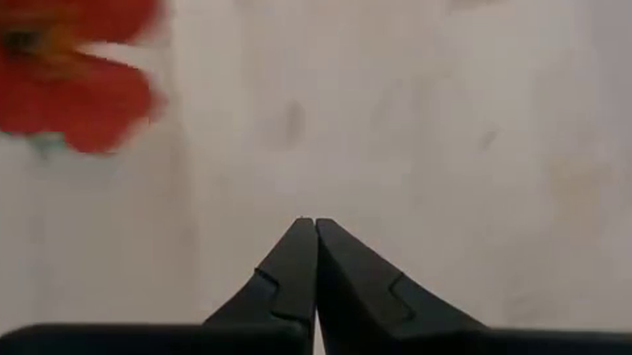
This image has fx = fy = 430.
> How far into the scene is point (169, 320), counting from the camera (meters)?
0.266 meters
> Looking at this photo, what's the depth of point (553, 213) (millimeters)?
300 millimeters
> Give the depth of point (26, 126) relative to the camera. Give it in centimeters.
25.7 centimeters
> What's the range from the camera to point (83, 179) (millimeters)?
262 millimeters
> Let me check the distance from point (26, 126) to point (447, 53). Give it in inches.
11.1 inches
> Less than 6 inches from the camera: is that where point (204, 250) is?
Nope
